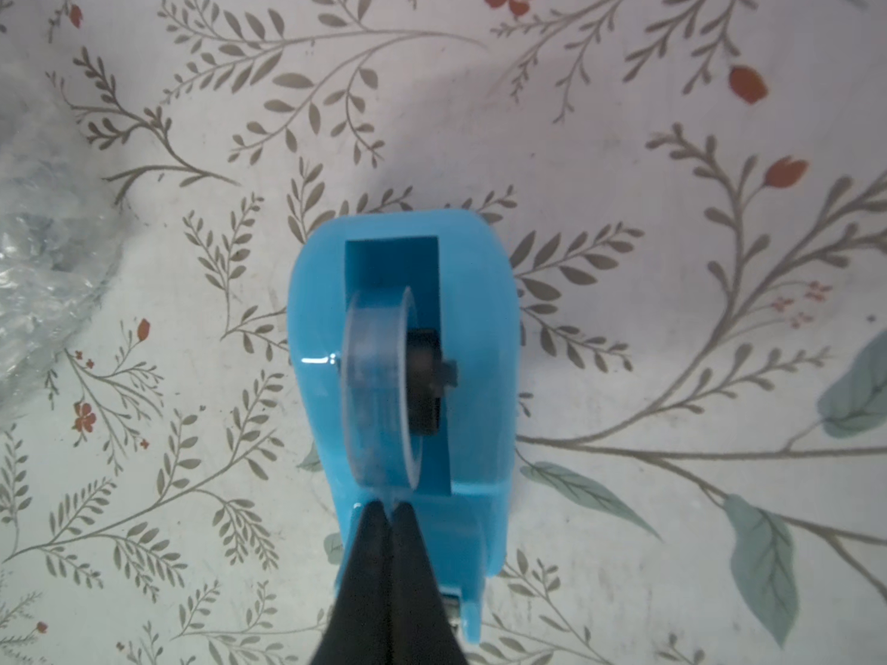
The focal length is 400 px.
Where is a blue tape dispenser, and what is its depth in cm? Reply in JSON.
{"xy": [402, 293], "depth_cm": 8.9}
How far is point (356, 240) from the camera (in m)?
0.092
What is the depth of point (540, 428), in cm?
12.4
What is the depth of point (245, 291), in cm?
14.8
